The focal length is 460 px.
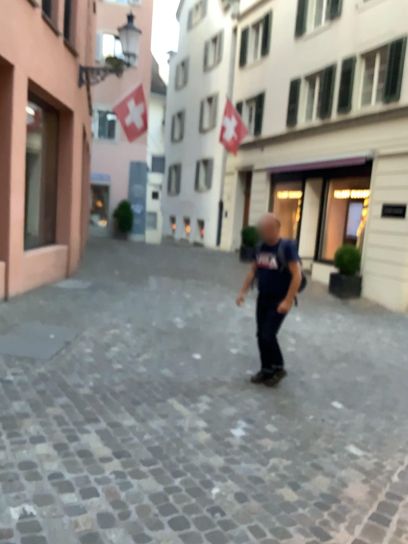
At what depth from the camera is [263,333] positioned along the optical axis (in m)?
4.34

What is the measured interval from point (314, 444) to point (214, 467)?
0.94 metres

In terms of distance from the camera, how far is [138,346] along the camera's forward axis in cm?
485

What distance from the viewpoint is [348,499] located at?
2578 millimetres

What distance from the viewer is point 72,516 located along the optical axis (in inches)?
79.4

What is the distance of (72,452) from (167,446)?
1.92 ft

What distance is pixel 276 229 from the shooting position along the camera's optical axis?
4285 millimetres

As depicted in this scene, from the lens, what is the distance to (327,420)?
3799mm

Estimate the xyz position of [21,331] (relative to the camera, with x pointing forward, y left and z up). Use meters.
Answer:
(4.59, 1.81, -0.65)

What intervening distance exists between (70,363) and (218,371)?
1.37 metres

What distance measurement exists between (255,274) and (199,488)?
227 cm

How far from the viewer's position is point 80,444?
2.70 m

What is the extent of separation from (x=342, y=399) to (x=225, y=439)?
72.8 inches

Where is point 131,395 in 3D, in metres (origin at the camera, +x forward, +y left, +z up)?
(3.61, 0.56, -1.01)

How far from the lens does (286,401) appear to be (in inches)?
159

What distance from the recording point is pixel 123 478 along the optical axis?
2410 millimetres

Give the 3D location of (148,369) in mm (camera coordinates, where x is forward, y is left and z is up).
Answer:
(4242, 502, -956)
